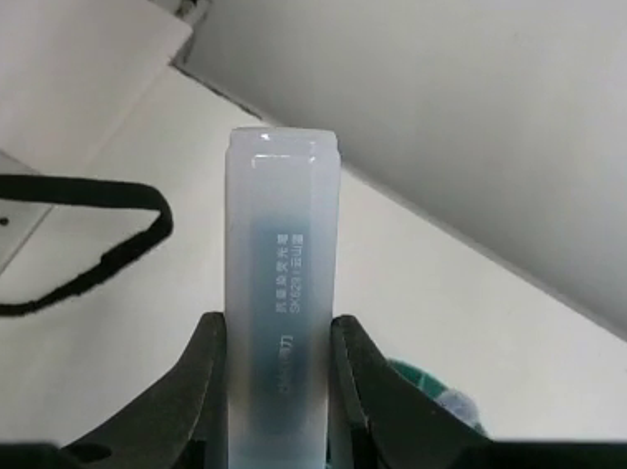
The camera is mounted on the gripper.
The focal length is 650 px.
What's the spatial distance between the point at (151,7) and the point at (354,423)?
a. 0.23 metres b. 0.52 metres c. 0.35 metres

b

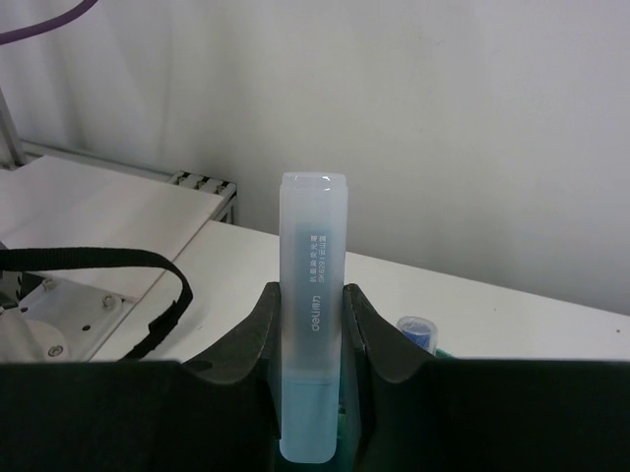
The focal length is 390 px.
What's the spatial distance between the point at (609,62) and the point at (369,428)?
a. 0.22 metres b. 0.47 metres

b

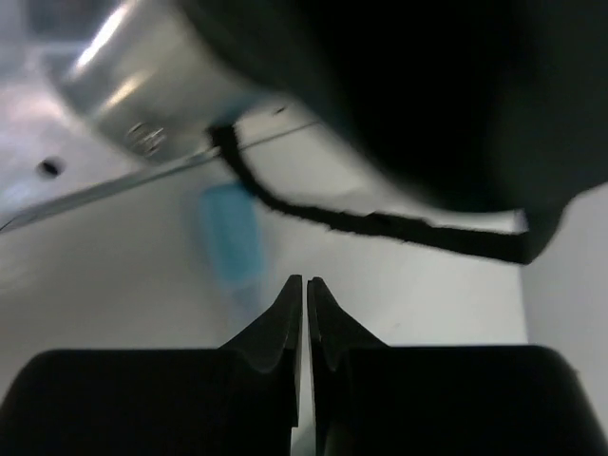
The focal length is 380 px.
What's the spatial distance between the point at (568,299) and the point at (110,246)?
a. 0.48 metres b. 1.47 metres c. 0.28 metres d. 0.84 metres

a

